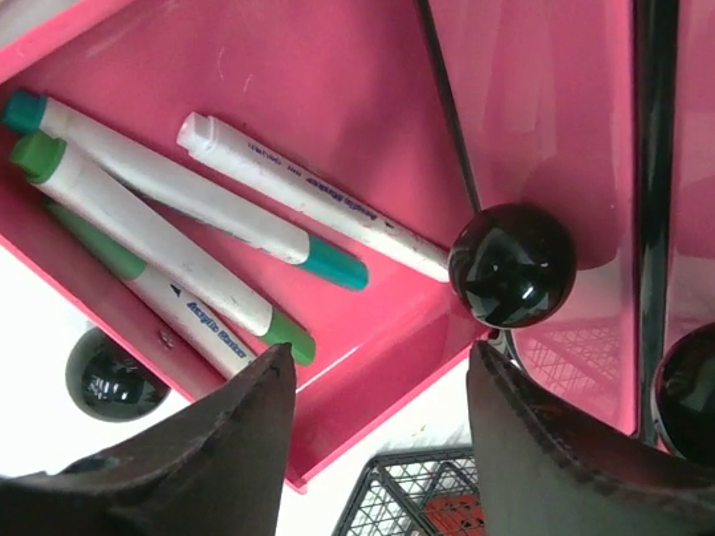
**Question:** Check whether the marker at (151, 174) lies right of the TCP.
1. Yes
2. No
**Answer:** 2.

**Question:** Going 10 centimetres along the direction the fingers point: short of the marker at (151, 174) still?
1. Yes
2. No
**Answer:** 2.

